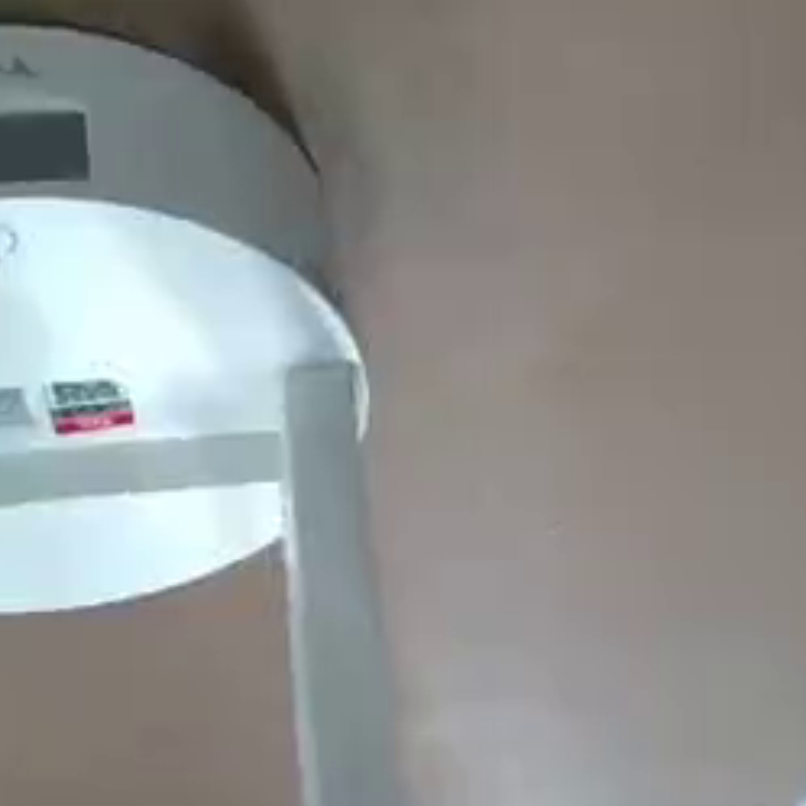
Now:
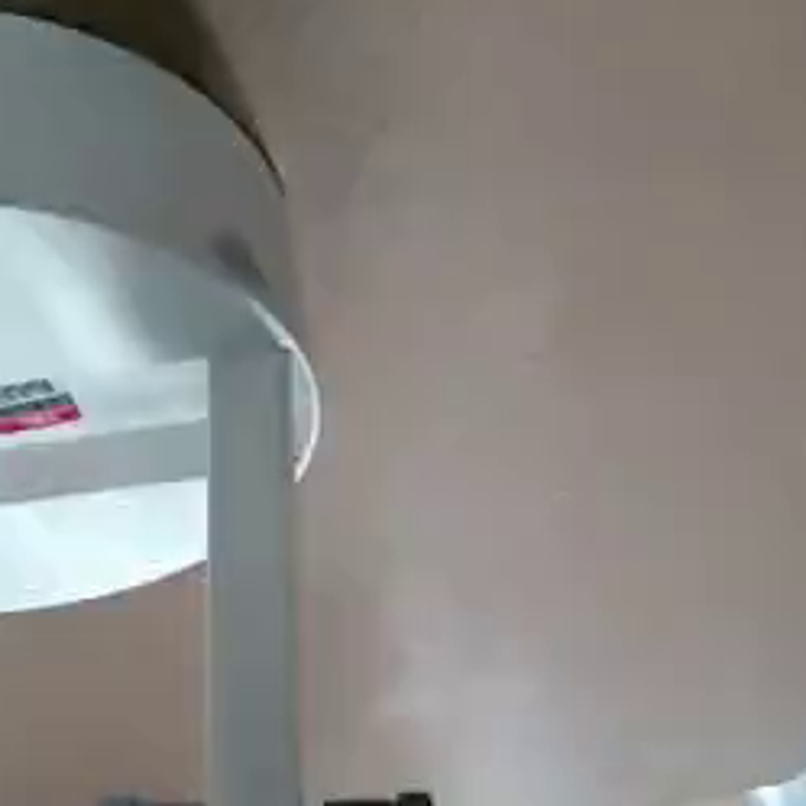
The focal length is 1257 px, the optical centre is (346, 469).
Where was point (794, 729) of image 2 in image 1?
[798, 755]
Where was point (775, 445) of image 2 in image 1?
[752, 483]
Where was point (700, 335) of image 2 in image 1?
[674, 385]
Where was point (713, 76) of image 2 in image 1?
[666, 162]
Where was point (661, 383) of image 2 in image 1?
[641, 430]
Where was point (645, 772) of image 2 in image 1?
[655, 801]
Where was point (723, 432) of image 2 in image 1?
[702, 473]
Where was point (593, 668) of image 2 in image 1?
[597, 699]
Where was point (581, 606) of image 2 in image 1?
[581, 640]
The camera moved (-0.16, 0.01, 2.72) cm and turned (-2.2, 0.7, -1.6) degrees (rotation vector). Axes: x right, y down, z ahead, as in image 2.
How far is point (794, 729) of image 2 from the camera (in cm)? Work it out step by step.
In image 1: (798, 755)
Lens distortion: small
Corrected for the turn = (798, 755) rotated by (2.2, -0.7, 1.6) degrees = (770, 716)
Disparity in x = 770 − 794 = -24 px
Pixels from centre = 770 − 346 = 424 px
Depth = (focal length × move right − pixels from centre × move ahead) ÷ disparity = (1257 × (-0.16) − 424 × 2.72) ÷ (-24) = (-201.12 − 1153.28) ÷ (-24) = -1354.4 ÷ (-24) = 56.4 cm
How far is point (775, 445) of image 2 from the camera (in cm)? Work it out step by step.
In image 1: (752, 483)
Lens distortion: small
Corrected for the turn = (752, 483) rotated by (2.2, -0.7, 1.6) degrees = (735, 446)
Disparity in x = 735 − 775 = -40 px
Pixels from centre = 735 − 346 = 389 px
Depth = (focal length × move right − pixels from centre × move ahead) ÷ disparity = (1257 × (-0.16) − 389 × 2.72) ÷ (-40) = (-201.12 − 1058.08) ÷ (-40) = -1259.2 ÷ (-40) = 31.5 cm
